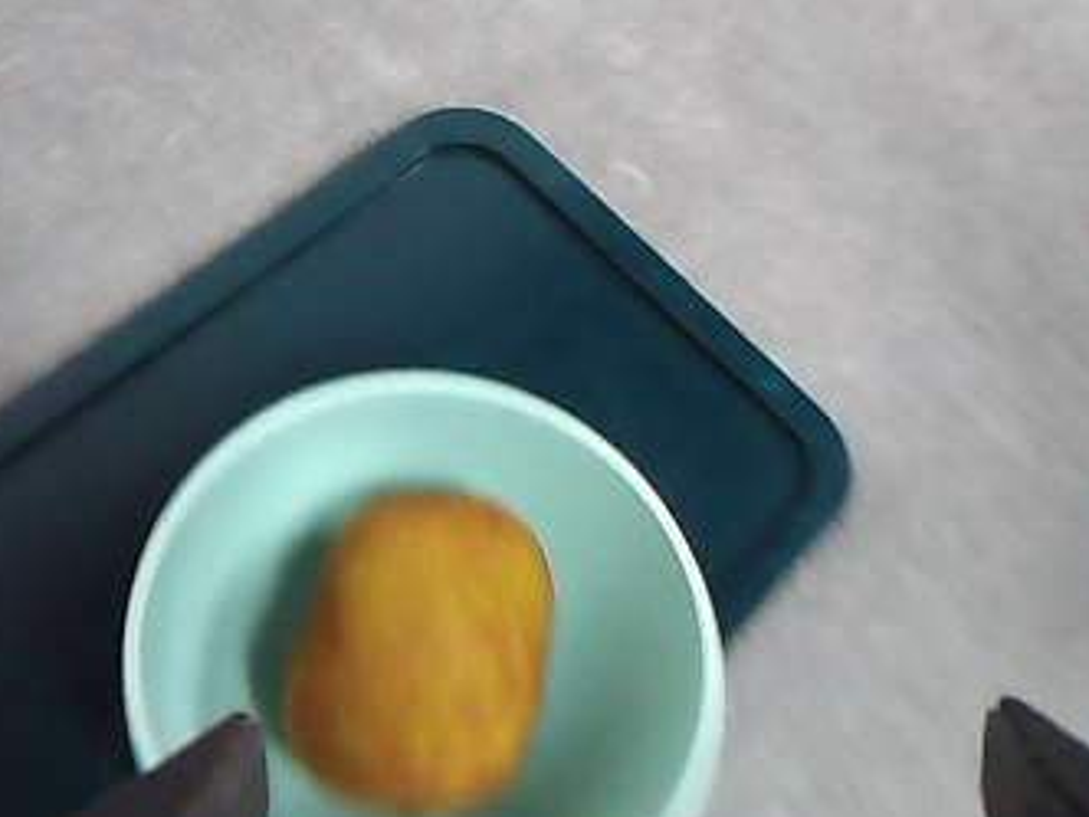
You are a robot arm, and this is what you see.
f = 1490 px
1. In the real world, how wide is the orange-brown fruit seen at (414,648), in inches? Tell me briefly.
The orange-brown fruit seen at (414,648) is roughly 2.0 in across.
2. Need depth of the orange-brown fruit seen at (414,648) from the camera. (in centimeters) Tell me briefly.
In this image, the depth of the orange-brown fruit seen at (414,648) is roughly 30.8 cm.
